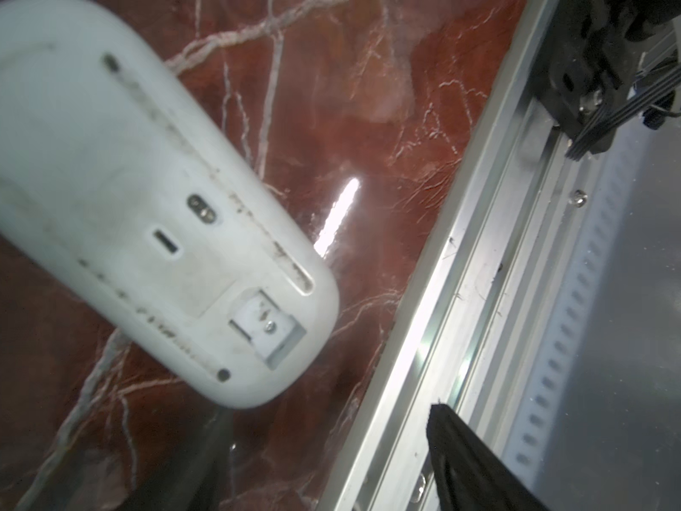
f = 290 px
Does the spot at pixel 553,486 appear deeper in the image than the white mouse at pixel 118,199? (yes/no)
Yes.
